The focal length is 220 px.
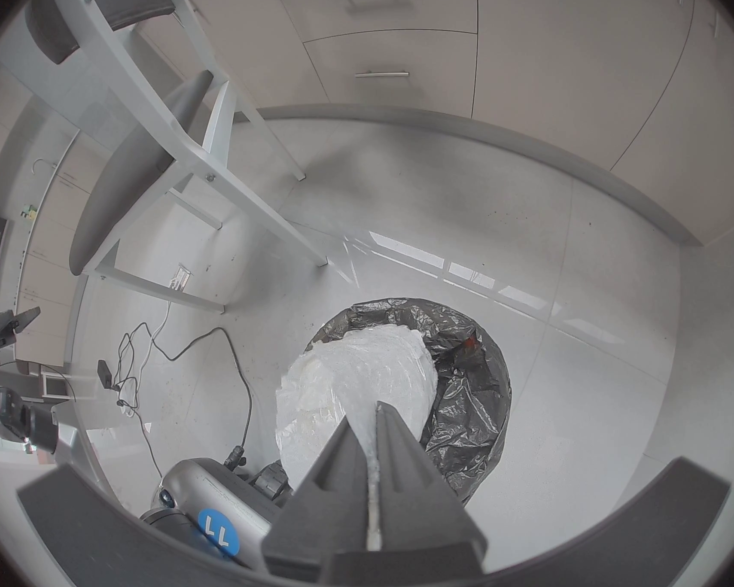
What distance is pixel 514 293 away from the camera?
0.44 meters

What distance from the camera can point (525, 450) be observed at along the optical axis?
14.04 inches

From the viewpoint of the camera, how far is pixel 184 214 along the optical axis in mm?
844

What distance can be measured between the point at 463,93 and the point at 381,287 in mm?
516

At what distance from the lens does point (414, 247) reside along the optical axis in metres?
0.52

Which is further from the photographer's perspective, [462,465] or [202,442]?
[202,442]

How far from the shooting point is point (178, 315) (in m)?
0.69

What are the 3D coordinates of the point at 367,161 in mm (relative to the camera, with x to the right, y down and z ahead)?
(2, -407, 621)

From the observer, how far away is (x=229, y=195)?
279mm

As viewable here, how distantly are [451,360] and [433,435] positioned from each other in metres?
0.08

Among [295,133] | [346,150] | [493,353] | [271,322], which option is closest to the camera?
[493,353]

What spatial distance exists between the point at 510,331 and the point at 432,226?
0.30 m

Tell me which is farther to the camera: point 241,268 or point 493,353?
point 241,268

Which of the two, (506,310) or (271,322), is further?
(271,322)

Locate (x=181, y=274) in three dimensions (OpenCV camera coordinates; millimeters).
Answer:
(-749, -73, 734)

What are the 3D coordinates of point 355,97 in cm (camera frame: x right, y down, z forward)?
(-3.5, -58.9, 53.3)

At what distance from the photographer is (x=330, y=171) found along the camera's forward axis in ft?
2.12

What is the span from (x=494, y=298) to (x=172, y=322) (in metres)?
1.08

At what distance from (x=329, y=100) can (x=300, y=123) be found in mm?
250

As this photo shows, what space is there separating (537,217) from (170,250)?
4.535 ft

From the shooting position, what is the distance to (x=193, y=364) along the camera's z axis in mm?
618

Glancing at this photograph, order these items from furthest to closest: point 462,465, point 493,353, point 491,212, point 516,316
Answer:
point 491,212, point 516,316, point 493,353, point 462,465

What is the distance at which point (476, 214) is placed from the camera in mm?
502
